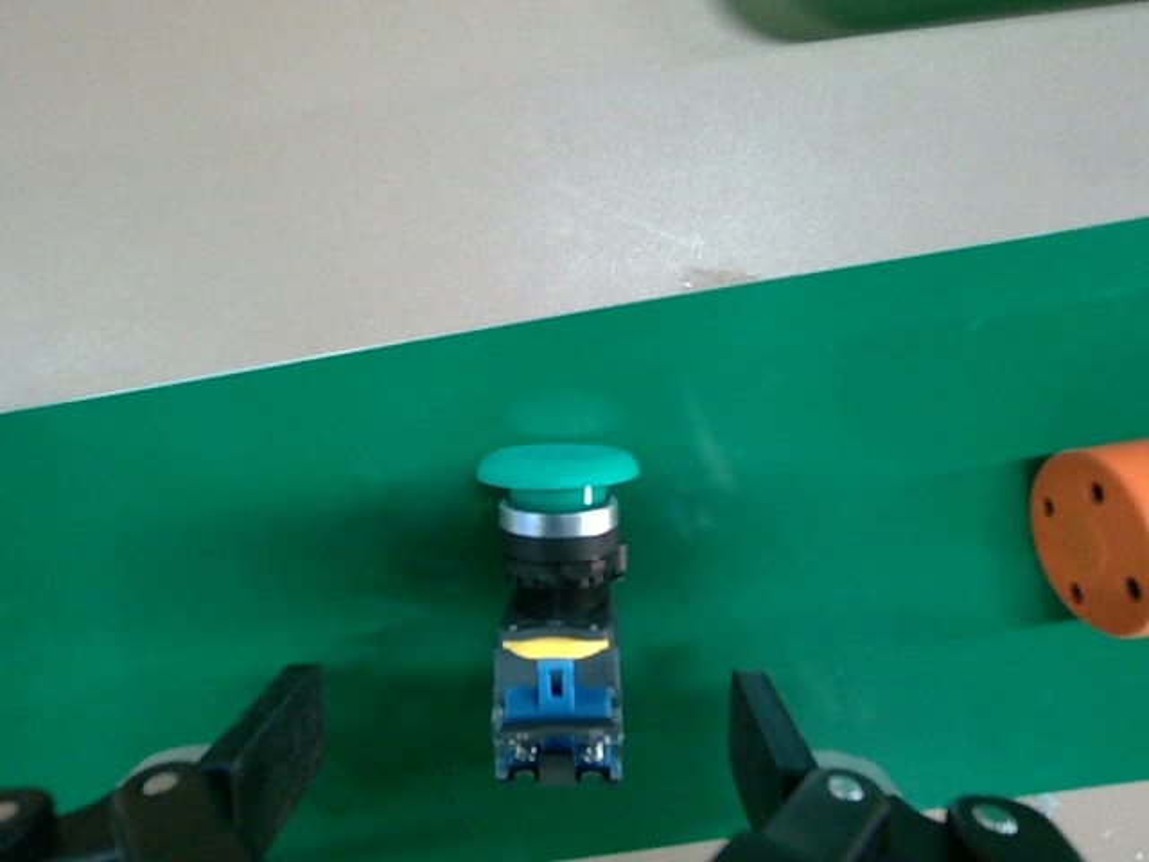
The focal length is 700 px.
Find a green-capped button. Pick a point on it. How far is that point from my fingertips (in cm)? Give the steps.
Where the fingertips would meet: at (533, 686), depth ≈ 16.4 cm
Green-capped button: at (552, 476), depth ≈ 16.6 cm
Forward = object depth − fingertip depth = 16.6 − 16.4 = 0.2 cm
Right of the fingertips ≈ 0.4 cm
Down from the fingertips ≈ -5.0 cm
Straight-line distance = √(forward² + right² + down²) = √(0.2² + 0.4² + (-5.0)²) = 5.0 cm
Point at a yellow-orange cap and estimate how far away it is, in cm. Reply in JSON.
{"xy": [1090, 492], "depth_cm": 15.9}
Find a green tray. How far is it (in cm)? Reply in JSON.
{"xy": [839, 431], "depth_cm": 18.0}
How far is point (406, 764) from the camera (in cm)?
19.0
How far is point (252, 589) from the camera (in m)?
0.19
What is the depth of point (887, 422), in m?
0.18
